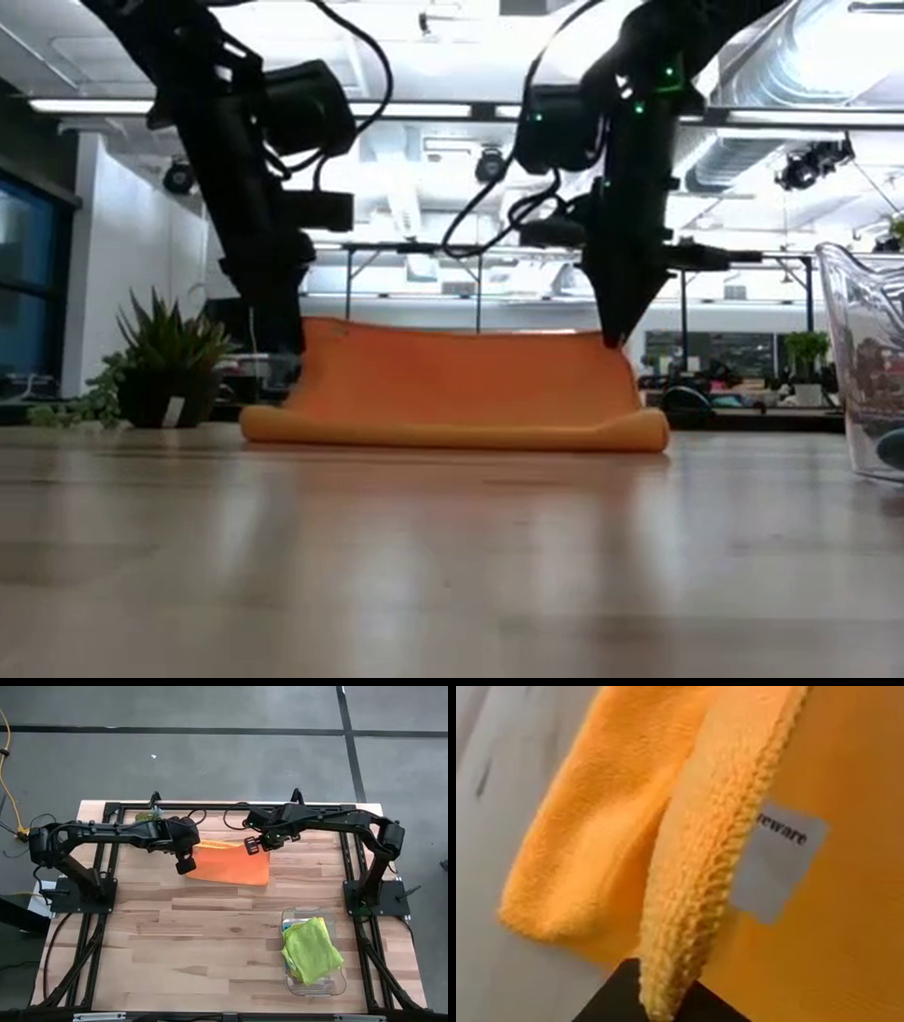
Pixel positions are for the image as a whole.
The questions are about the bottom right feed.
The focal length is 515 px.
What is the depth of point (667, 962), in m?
0.090
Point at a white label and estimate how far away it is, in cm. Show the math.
Position in the image: (782, 861)
Edges: (753, 915), (797, 812)
Apparent size = sqrt((797 - 753)^2 + (915 - 812)^2) = 112 px
Physical size: about 3.7 cm
Depth = focal length * physical size / apparent size = 515 * 3.7 / 112 = 17.0 cm
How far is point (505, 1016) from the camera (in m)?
0.187
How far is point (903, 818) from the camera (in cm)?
16.2
